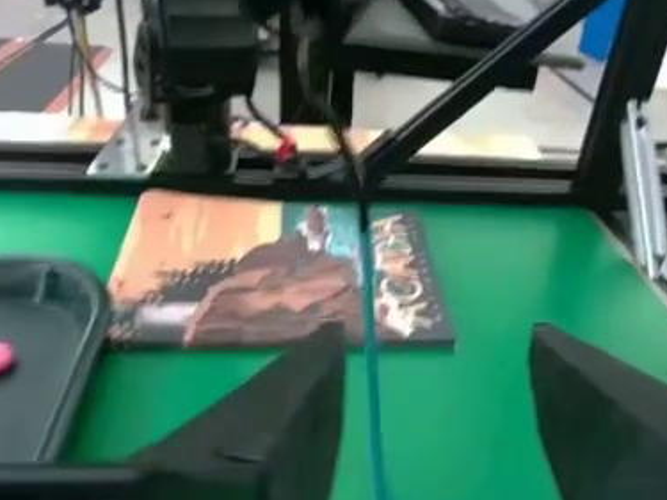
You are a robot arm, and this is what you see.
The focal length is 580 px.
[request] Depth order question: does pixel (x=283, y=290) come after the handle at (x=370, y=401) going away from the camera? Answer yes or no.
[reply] Yes
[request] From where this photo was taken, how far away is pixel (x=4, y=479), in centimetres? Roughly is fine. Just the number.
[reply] 4
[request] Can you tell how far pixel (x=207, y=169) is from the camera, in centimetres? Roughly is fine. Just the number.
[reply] 49
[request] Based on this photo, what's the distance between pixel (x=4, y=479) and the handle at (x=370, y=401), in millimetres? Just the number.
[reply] 296
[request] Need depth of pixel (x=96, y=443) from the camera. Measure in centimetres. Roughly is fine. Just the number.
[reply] 29
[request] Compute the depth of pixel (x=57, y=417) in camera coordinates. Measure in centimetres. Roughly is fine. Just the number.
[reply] 28
